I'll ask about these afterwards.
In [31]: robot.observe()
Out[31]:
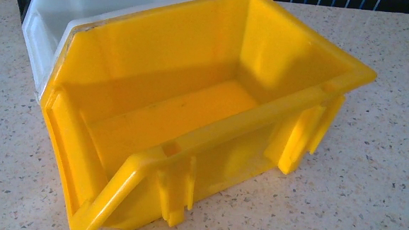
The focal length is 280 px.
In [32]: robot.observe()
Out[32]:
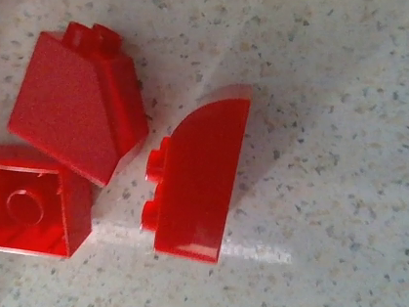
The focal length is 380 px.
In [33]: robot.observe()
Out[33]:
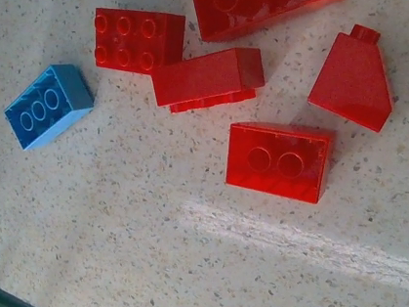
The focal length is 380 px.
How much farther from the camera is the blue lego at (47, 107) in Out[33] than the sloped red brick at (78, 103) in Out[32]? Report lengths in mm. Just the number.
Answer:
155
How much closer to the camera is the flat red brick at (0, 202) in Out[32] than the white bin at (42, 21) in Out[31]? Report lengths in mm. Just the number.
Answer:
131
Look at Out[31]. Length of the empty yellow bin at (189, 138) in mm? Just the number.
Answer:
189
